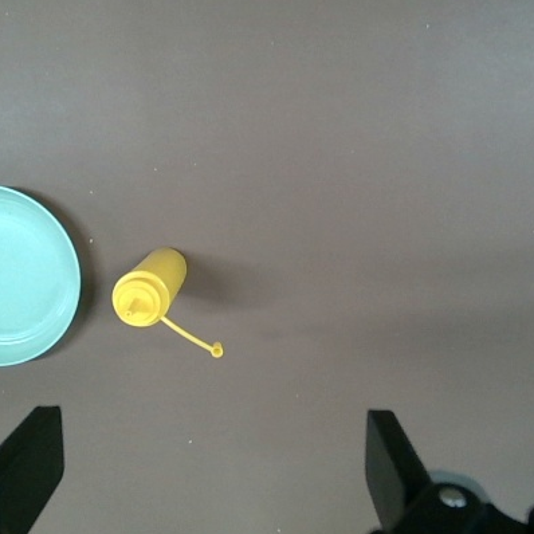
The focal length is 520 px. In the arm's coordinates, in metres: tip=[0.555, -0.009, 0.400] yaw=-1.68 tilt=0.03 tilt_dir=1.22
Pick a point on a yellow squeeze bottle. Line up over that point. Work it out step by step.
Yellow squeeze bottle: at (146, 290)
Where the gripper would land: (251, 247)
Offset right in the image ~ -0.081 m
Offset up in the image ~ -0.015 m
Image right, in the arm's axes = (cos(yaw), sin(yaw)) = (cos(-1.68), sin(-1.68)) = (-0.109, -0.994)
Image up, in the arm's axes = (-sin(yaw), cos(yaw)) = (0.994, -0.109)
Move = offset right * image right + offset up * image up = -0.081 * (-0.109, -0.994) + (-0.015) * (0.994, -0.109) = (-0.006, 0.082) m
Goal = tip + move = (0.555, -0.009) + (-0.006, 0.082) = (0.549, 0.073) m
Length of the move = sqrt((-0.006)**2 + 0.082**2) = 0.082 m
Lined up already (within 0.02 m)? 0.082 >= 0.02, so no
